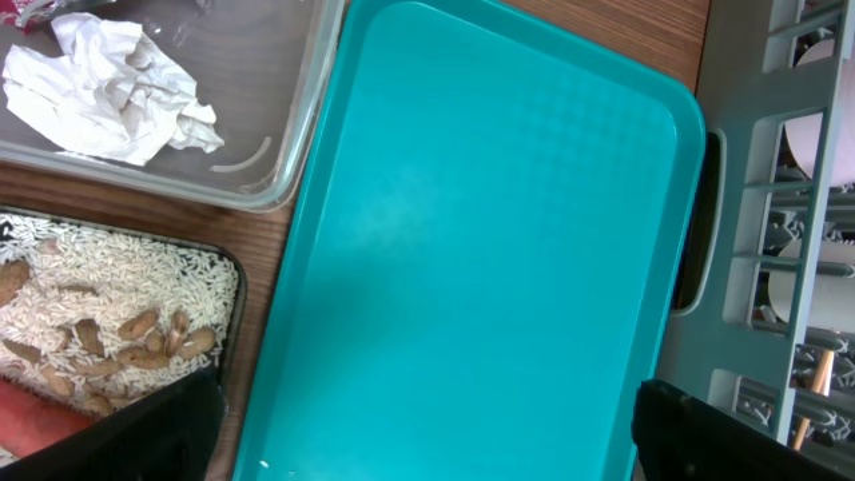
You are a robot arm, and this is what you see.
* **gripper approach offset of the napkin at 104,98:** 152 mm
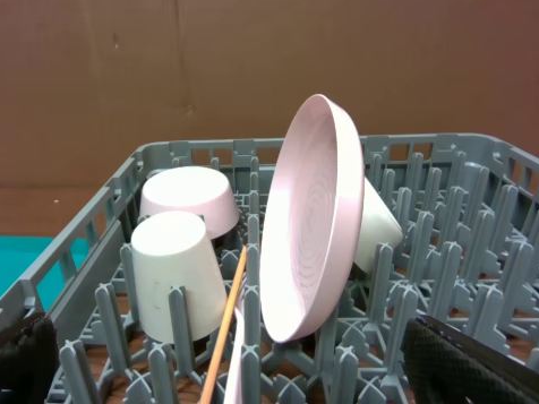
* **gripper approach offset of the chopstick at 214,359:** 120 mm
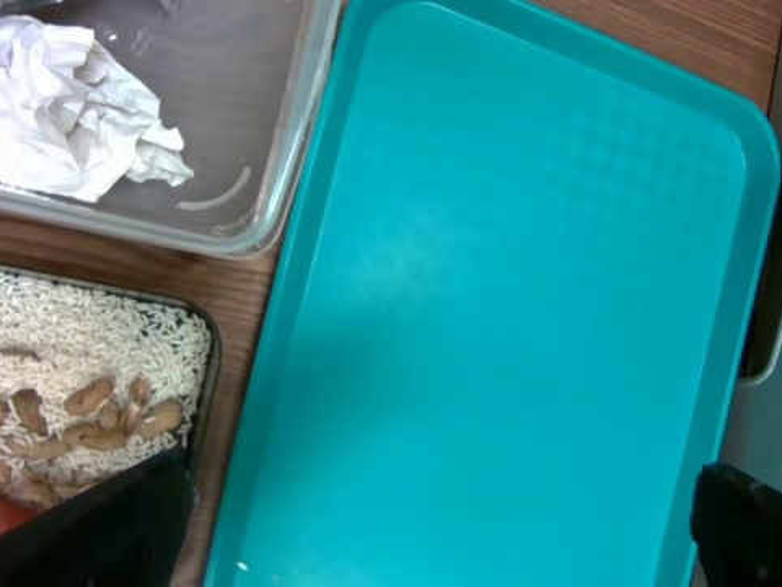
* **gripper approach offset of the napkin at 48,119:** 152 mm
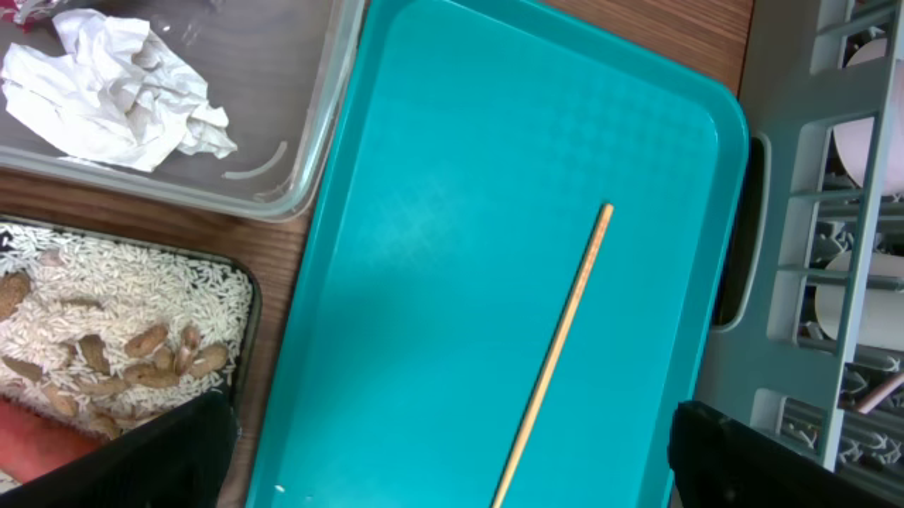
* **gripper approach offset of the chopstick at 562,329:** 204 mm
